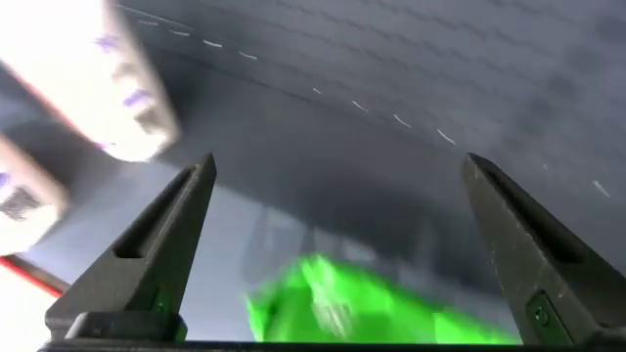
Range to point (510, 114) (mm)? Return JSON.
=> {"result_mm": 292}
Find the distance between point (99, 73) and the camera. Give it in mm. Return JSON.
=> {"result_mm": 251}
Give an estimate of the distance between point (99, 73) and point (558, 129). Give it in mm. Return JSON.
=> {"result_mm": 393}
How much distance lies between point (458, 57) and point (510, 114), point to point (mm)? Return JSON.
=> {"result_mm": 76}
